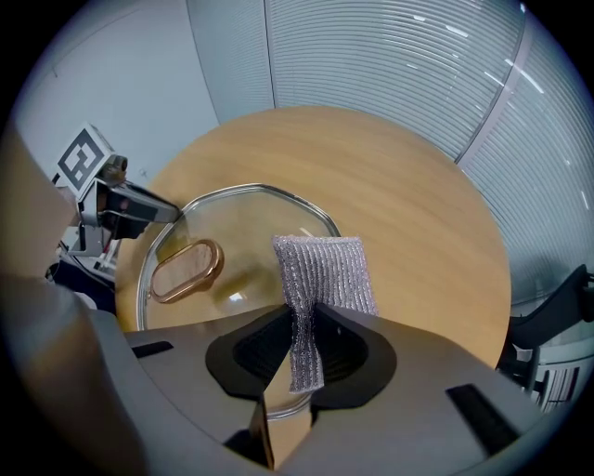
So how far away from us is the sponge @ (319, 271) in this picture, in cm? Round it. Roughly 11 cm.
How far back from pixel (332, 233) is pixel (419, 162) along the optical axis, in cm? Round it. Around 9 cm, I think.
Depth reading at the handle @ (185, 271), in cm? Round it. Its depth is about 8 cm.
